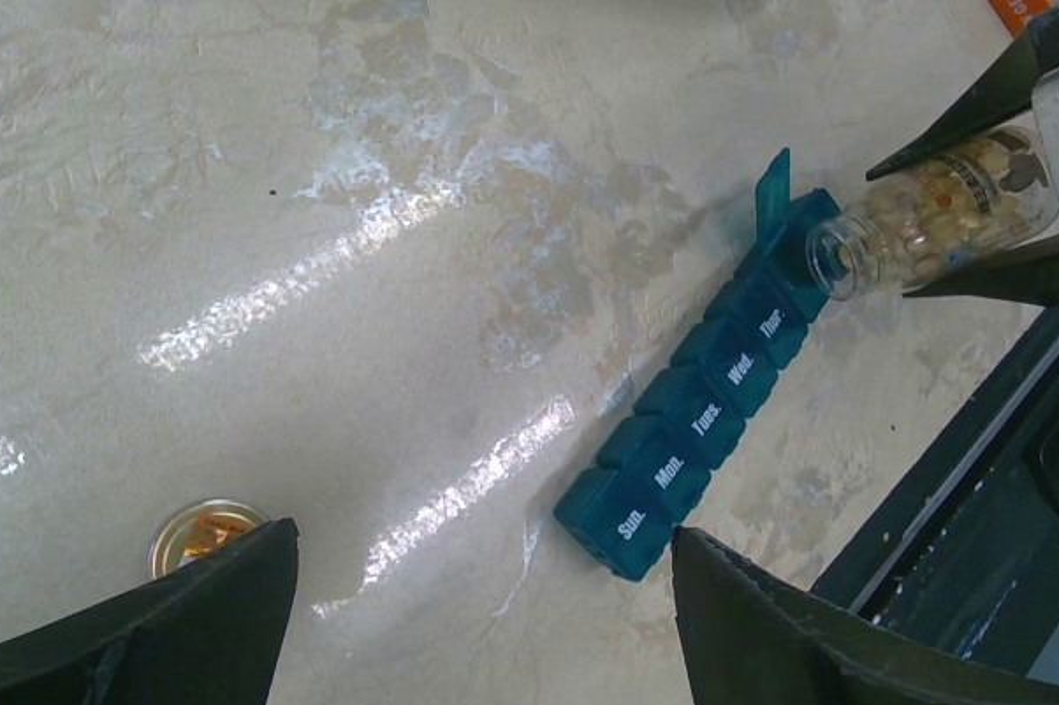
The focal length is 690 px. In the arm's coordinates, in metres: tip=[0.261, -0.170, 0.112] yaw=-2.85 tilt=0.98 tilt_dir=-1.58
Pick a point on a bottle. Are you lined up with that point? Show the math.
Bottle: pixel (975, 201)
Going straight down, the gripper lands at: (374, 517)
Gap right in the picture ≈ 0.222 m
Gap up in the picture ≈ 0.123 m
Picture right, in the arm's axes = (cos(yaw), sin(yaw)) = (cos(-2.85), sin(-2.85)) = (-0.958, -0.287)
Picture up, in the arm's axes = (-sin(yaw), cos(yaw)) = (0.287, -0.958)
Move = gap right × picture right + gap up × picture up = 0.222 × (-0.958, -0.287) + 0.123 × (0.287, -0.958) = (-0.177, -0.182) m
Goal = tip + move = (0.261, -0.170) + (-0.177, -0.182) = (0.084, -0.352) m
Distance to move = √((-0.177)² + (-0.182)²) = 0.254 m
Lined up (within 0.02 m)? 0.254 ≥ 0.02, so no
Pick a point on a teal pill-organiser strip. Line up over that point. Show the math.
Teal pill-organiser strip: pixel (623, 508)
Going straight down, the gripper lands at: (374, 517)
Gap right in the picture ≈ 0.090 m
Gap up in the picture ≈ 0.002 m
Picture right, in the arm's axes = (cos(yaw), sin(yaw)) = (cos(-2.85), sin(-2.85)) = (-0.958, -0.287)
Picture up, in the arm's axes = (-sin(yaw), cos(yaw)) = (0.287, -0.958)
Move = gap right × picture right + gap up × picture up = 0.090 × (-0.958, -0.287) + 0.002 × (0.287, -0.958) = (-0.086, -0.028) m
Goal = tip + move = (0.261, -0.170) + (-0.086, -0.028) = (0.175, -0.198) m
Distance to move = √((-0.086)² + (-0.028)²) = 0.090 m
Lined up already (within 0.02 m)? 0.090 ≥ 0.02, so no
